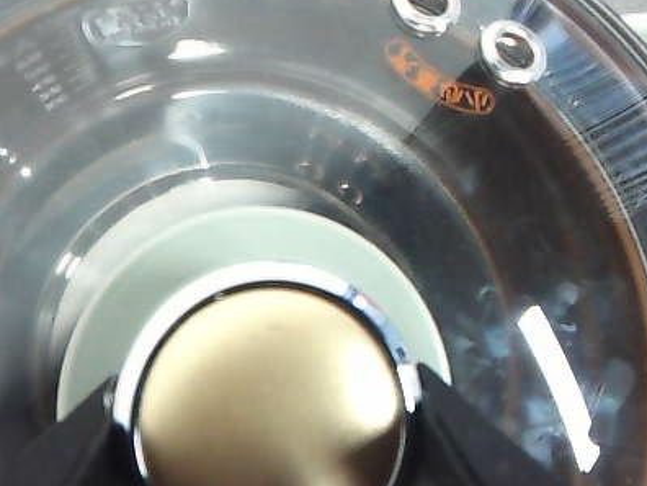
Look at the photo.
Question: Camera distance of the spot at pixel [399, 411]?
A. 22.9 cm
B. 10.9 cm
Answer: B

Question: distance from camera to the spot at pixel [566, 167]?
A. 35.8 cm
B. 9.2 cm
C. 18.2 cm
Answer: C

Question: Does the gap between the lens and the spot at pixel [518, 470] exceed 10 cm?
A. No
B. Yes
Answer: A

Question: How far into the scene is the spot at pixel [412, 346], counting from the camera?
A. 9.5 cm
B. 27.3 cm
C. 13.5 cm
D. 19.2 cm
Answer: C

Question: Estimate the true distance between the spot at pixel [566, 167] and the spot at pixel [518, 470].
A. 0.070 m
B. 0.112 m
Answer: B

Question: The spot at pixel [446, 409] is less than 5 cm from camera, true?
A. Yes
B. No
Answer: B

